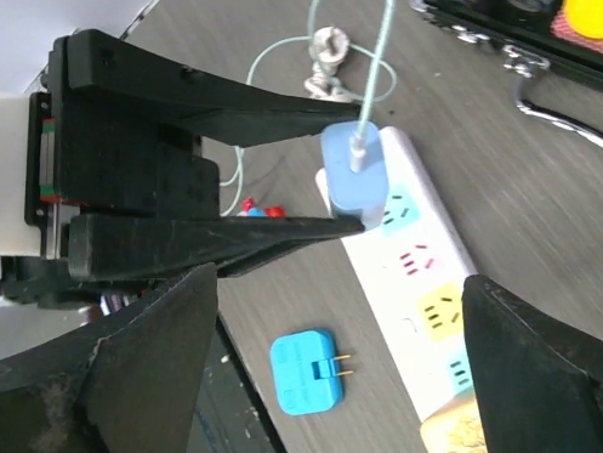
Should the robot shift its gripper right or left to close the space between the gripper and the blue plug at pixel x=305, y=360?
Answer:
Left
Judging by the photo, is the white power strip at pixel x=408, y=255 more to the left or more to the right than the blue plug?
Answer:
Right
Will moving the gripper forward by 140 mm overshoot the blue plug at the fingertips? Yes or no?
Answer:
Yes
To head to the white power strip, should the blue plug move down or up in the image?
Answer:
Up
